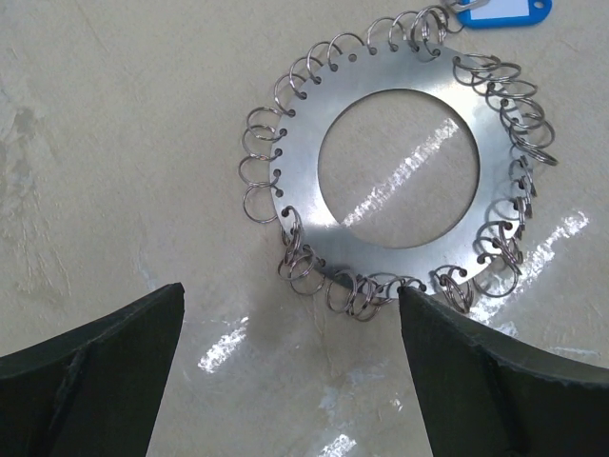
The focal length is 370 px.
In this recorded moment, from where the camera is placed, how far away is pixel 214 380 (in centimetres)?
20.9

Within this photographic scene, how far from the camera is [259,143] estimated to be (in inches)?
8.33

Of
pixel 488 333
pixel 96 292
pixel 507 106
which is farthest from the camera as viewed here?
pixel 96 292

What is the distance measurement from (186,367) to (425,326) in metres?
0.15

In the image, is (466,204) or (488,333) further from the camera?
(466,204)

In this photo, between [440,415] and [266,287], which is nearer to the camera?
[440,415]

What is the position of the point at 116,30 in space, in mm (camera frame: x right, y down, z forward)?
(-118, -122, 223)

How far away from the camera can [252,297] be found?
0.21m

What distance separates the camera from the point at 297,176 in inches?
8.15

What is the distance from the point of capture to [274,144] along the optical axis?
0.686 feet

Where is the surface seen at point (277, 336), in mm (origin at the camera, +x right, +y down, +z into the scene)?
(-19, 58, 207)

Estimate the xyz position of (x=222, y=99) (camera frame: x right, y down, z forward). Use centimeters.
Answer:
(-5.1, -7.7, 21.5)

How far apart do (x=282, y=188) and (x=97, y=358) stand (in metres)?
0.14

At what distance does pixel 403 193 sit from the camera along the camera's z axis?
20.2cm

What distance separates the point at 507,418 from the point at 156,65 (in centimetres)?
24.0

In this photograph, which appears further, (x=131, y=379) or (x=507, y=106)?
(x=507, y=106)

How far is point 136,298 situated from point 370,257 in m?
0.14

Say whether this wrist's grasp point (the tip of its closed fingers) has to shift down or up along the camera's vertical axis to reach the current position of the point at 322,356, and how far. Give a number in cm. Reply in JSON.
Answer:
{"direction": "down", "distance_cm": 4.4}

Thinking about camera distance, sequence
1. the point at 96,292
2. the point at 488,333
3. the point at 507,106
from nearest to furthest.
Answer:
the point at 488,333 < the point at 507,106 < the point at 96,292

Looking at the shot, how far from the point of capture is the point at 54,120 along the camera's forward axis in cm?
22.5

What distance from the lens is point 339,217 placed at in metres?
0.21

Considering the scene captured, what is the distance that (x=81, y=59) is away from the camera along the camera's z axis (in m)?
0.23

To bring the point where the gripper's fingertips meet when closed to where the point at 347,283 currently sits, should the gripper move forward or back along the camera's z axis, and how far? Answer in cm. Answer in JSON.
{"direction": "forward", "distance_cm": 5.4}

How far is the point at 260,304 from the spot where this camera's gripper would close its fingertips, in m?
0.07

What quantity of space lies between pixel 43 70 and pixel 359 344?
0.25 metres

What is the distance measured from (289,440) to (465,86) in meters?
0.22

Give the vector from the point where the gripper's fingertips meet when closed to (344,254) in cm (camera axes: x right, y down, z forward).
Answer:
(2.7, -1.2, 5.5)
